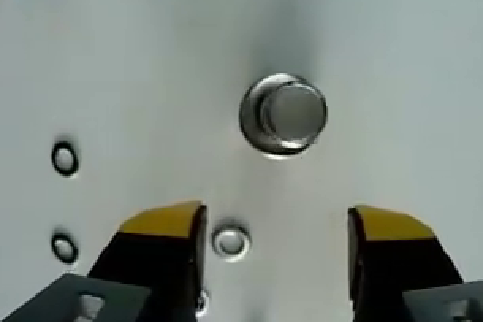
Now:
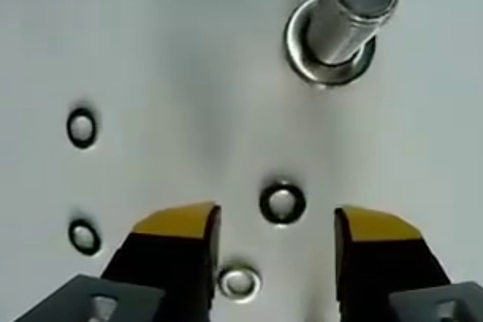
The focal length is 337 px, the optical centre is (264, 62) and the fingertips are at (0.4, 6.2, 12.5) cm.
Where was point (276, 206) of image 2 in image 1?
[223, 243]
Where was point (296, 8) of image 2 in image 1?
[258, 80]
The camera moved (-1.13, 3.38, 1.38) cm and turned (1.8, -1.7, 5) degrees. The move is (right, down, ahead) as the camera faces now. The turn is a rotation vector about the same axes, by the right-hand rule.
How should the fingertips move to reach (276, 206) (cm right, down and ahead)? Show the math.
In image 1: (223, 243)
Lens distortion: too large to triangulate
Estimated depth ≈ 12.9 cm
Right of the camera ≈ 0.5 cm
Down from the camera ≈ 5.9 cm
Offset = (right, down, depth) − fingertips = (0.5, 5.9, 12.9) − (0.4, 6.2, 12.5) = (0.1, -0.3, 0.4) cm
Is that point where the fingertips would close? yes
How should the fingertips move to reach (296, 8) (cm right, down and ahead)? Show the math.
In image 1: (258, 80)
Lens distortion: small
Corrected for the turn = (258, 80) rotated by (-1.8, 1.7, -5) degrees = (270, 91)
Parallax in y = 91 − 8 = 83 px
Pixels from centre = 91 − 62 = 29 px
Depth = (focal length × move down − pixels from centre × move ahead) ÷ parallax = (337 × 3.38 − 29 × 1.38) ÷ 83 = (1139.06 − 40.02) ÷ 83 = 1099.04 ÷ 83 = 13.2 cm
Right of the camera = (x − centre x) × depth ÷ focal length = (296 − 264) × 13.2 ÷ 337 = 1.3 cm
Down from the camera = (y − centre y) × depth ÷ focal length = (8 − 62) × 13.2 ÷ 337 = -2.1 cm
Offset = (right, down, depth) − fingertips = (1.3, -2.1, 13.2) − (0.4, 6.2, 12.5) = (0.9, -8.3, 0.7) cm
Is that point where the fingertips would close? no
